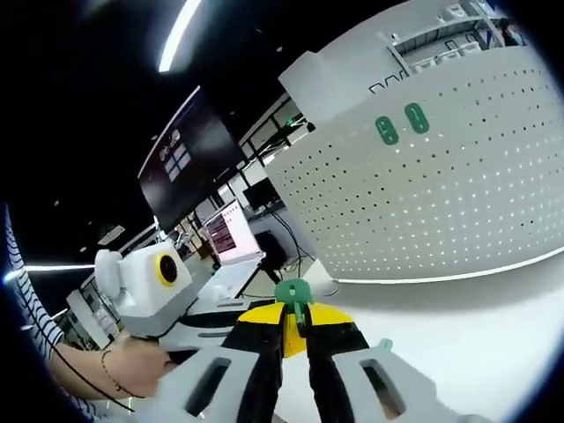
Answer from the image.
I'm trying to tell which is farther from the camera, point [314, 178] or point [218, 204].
Point [218, 204].

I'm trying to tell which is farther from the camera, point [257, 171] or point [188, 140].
Point [257, 171].

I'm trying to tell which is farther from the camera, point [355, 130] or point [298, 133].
Point [298, 133].

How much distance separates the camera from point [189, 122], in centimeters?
51.4 cm.

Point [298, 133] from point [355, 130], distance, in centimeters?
370.6 cm.

